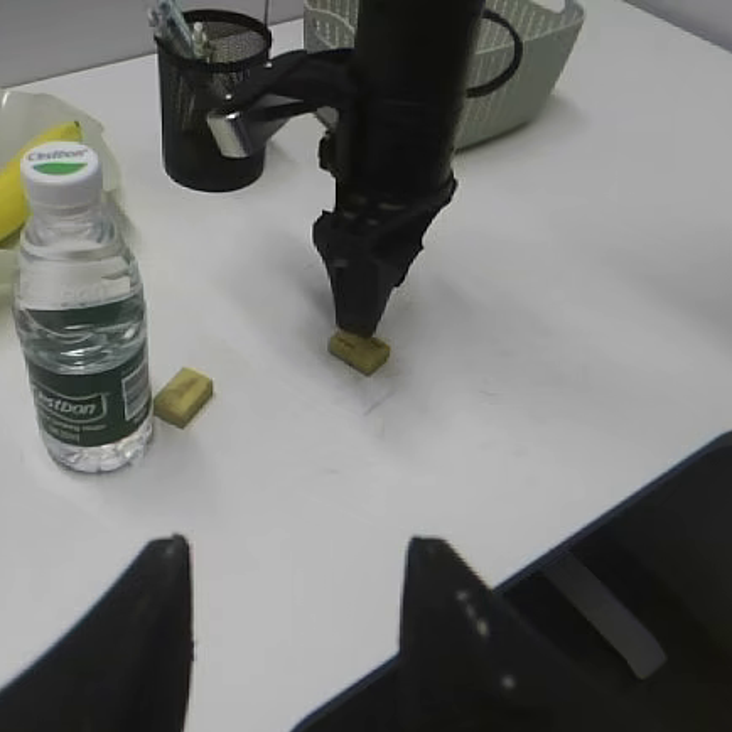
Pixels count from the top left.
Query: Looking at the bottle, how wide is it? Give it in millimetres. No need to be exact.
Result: Somewhere near 57mm.
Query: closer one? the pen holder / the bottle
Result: I'd say the bottle.
